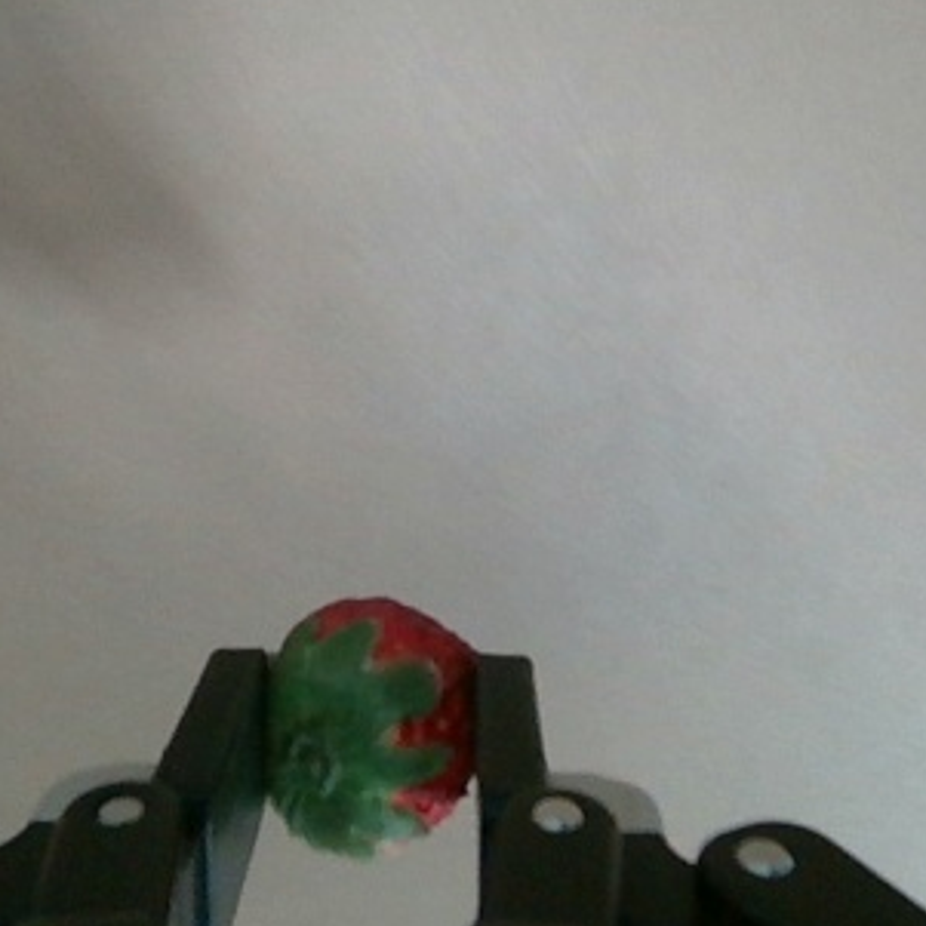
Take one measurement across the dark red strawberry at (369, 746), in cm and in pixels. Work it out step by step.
True size ≈ 3.2 cm
Opposite edges: (364, 857), (377, 602)
Size in the image = √((377 − 364)² + (857 − 602)²) = 255 px
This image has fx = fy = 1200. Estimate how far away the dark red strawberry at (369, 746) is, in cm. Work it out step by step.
Distance = focal length × true size ÷ size in the image = 1200 × 3.2 ÷ 255 = 15.1 cm
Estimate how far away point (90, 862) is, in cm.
10.9
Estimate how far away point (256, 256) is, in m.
0.253
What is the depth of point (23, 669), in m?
0.278
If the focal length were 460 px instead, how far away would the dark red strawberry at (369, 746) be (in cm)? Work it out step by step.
Distance = focal length × true size ÷ size in the image = 460 × 3.2 ÷ 255 = 5.8 cm
